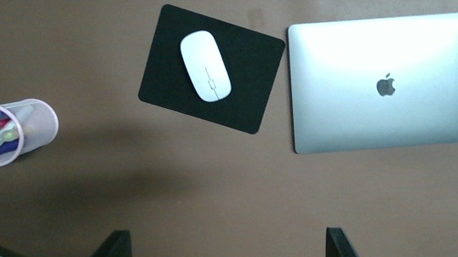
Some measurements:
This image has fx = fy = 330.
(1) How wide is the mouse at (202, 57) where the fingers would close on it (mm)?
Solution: My estimate is 57 mm.
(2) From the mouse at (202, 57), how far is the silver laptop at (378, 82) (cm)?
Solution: Close to 28.5 cm.
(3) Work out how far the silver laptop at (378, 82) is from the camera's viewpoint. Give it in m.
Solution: 0.533 m, roughly.
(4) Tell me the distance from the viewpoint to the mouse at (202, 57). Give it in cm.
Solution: That's 51.1 cm.
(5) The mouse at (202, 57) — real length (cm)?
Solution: Best guess, 11.1 cm.
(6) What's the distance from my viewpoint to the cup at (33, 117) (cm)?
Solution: I'd say 49.9 cm.
